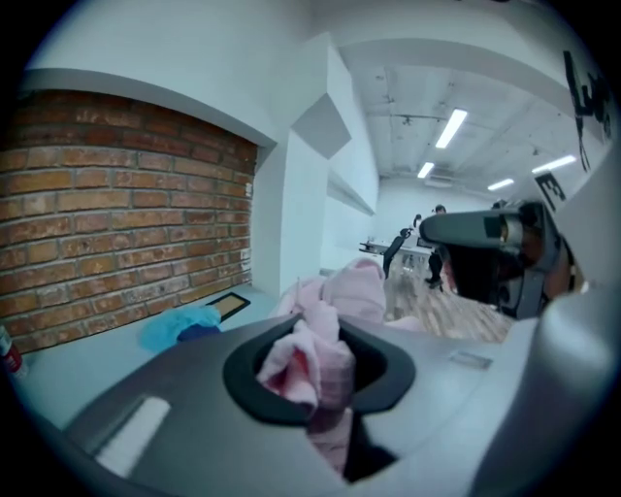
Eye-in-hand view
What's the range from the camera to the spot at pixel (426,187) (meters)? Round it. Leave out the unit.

3.88

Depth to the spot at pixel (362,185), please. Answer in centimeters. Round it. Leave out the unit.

214

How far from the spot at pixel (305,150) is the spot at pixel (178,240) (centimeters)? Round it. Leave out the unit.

66

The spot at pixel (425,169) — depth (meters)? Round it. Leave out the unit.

3.32

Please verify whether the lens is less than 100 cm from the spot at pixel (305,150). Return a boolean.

True

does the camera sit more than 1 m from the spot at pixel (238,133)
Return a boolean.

False

